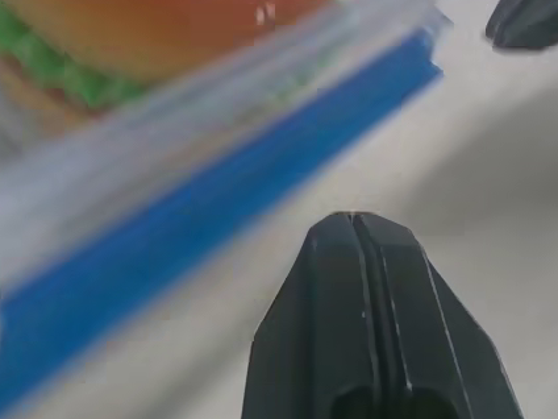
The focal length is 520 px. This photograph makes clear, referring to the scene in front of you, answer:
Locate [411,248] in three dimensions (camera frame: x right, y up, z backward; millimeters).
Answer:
(20, -6, -77)

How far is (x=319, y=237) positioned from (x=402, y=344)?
2.1 centimetres

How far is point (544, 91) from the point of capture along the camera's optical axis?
0.261 m

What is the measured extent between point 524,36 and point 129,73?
11.2 cm

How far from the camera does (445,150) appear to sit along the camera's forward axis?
0.735ft

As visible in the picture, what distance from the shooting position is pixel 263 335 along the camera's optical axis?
6.9 cm

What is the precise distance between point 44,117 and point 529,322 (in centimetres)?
18.2

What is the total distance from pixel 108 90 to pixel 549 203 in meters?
0.190

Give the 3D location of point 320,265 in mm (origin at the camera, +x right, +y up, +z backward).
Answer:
(6, -8, -71)

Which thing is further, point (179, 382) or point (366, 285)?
point (179, 382)

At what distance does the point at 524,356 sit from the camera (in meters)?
0.185

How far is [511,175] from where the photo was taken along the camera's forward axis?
227mm

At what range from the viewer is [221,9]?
0.411 ft

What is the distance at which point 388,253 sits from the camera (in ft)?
0.245

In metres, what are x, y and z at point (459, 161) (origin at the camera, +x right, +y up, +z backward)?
(0.080, 0.021, -0.223)

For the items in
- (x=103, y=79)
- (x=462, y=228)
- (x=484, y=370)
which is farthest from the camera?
(x=462, y=228)

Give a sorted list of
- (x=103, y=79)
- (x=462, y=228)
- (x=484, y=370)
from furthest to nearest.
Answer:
(x=462, y=228)
(x=103, y=79)
(x=484, y=370)

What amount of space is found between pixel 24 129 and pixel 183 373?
0.097 m

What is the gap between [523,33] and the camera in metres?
0.146

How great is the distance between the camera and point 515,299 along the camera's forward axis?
0.642ft

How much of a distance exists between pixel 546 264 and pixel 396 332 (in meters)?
0.174

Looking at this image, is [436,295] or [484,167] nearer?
[436,295]

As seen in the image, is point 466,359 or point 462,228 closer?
point 466,359
